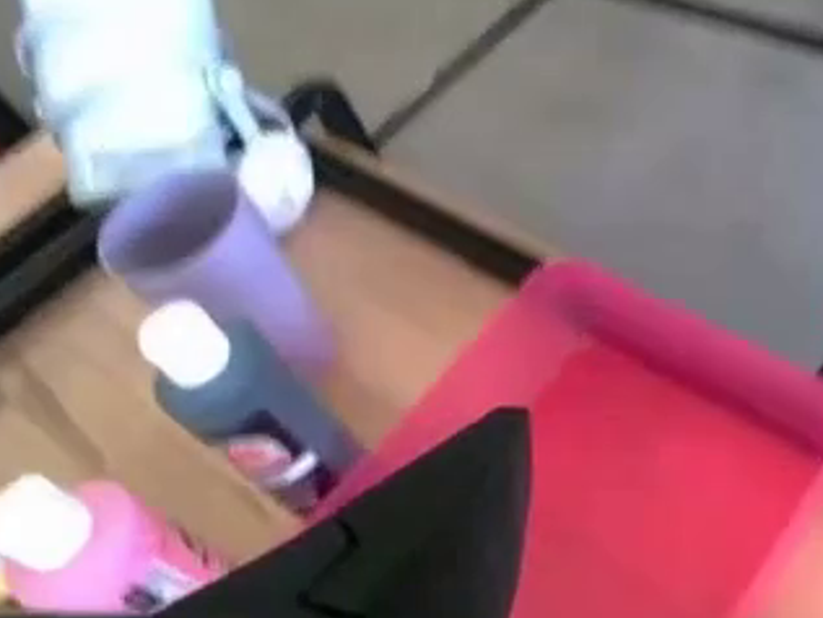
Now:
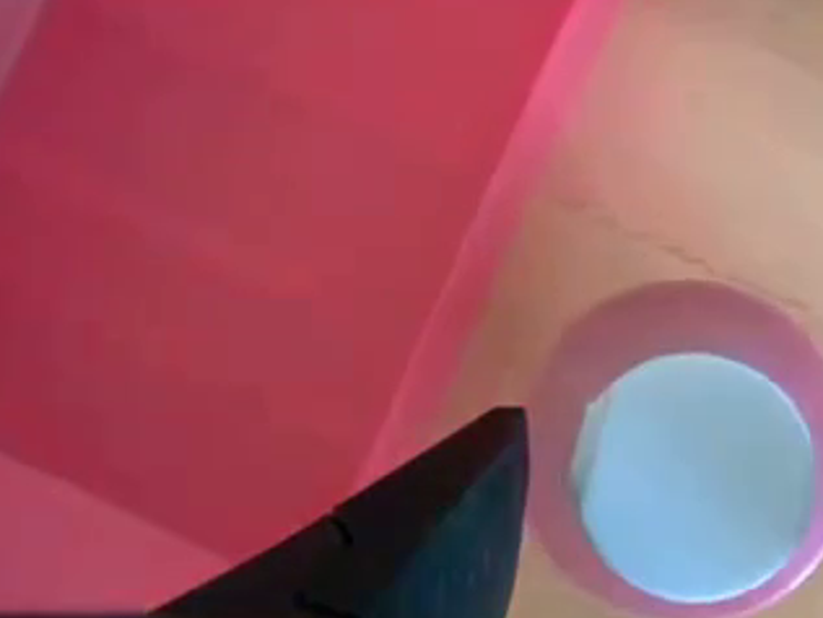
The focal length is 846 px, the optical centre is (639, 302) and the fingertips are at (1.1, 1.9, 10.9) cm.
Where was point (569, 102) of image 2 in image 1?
[776, 591]
